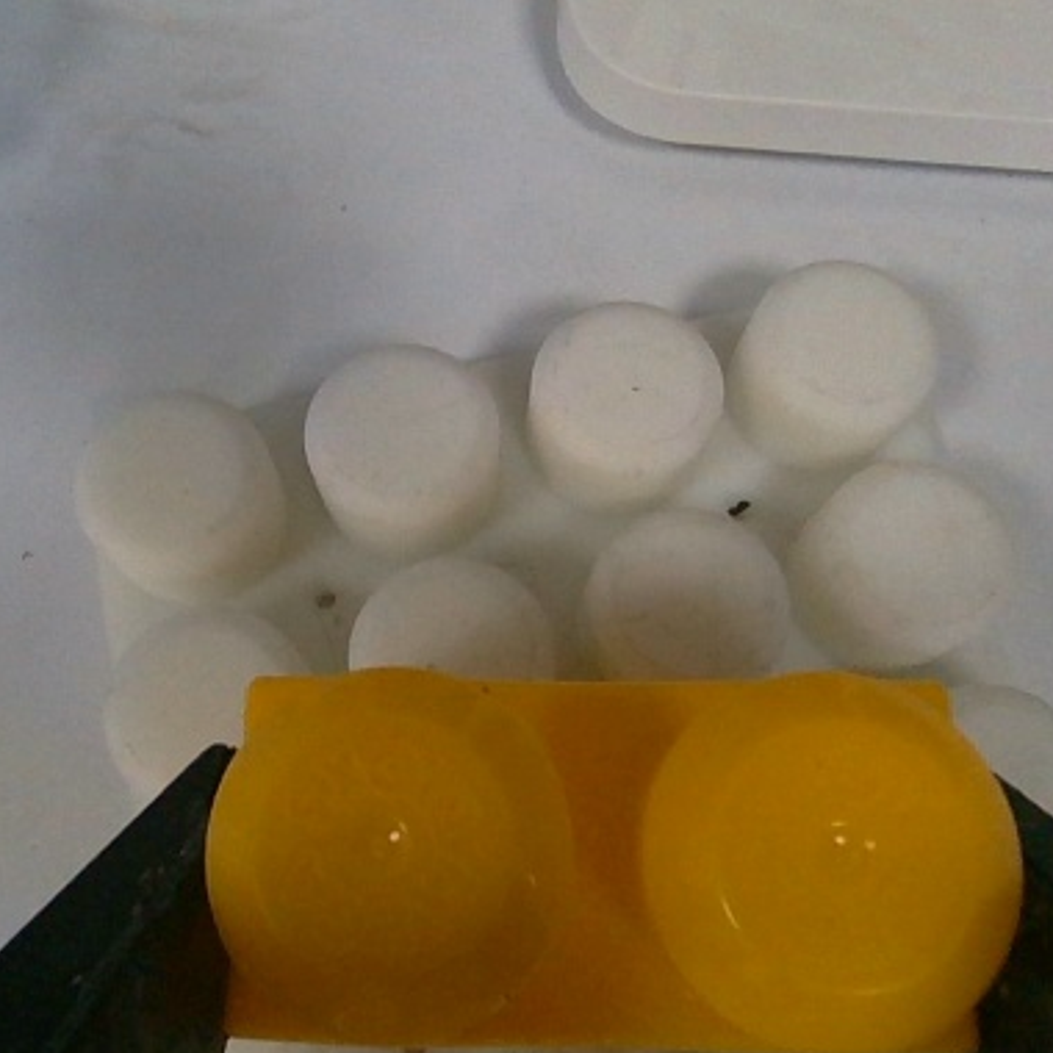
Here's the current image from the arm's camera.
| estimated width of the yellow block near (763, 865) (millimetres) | 28 |
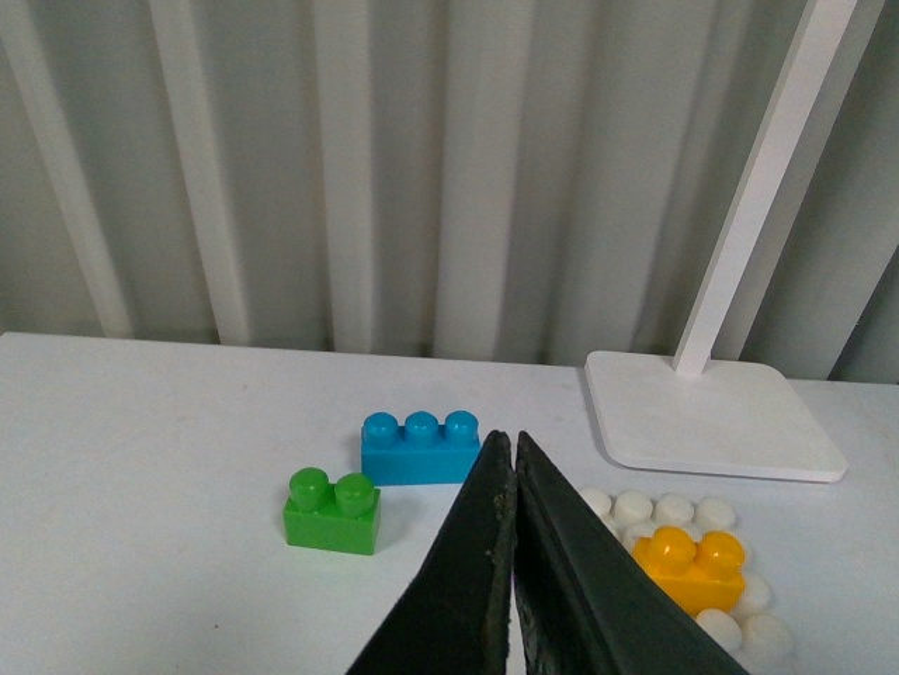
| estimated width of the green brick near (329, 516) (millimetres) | 66 |
